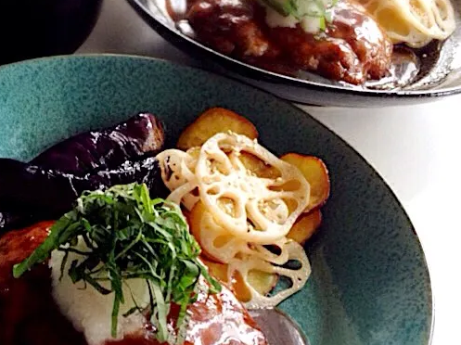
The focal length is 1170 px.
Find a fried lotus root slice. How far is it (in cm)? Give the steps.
Position in the image: (249, 190)
Endpoints: (200, 151), (291, 224)
Apparent size = √((291 − 200)² + (224 − 151)²) = 117 px
Actual size ≈ 4.9 cm
Depth = focal length × actual size / apparent size = 1170 × 4.9 / 117 = 49.0 cm
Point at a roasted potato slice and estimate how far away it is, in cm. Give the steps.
Position in the image: (214, 127)
Endpoints: (179, 136), (249, 121)
Apparent size = √((249 − 179)² + (136 − 121)²) = 72 px
Actual size ≈ 3.1 cm
Depth = focal length × actual size / apparent size = 1170 × 3.1 / 72 = 50.4 cm
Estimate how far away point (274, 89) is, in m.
0.529
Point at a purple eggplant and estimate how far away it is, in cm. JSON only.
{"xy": [32, 183], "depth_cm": 47.5}
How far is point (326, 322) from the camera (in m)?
0.458
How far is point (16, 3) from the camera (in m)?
0.495
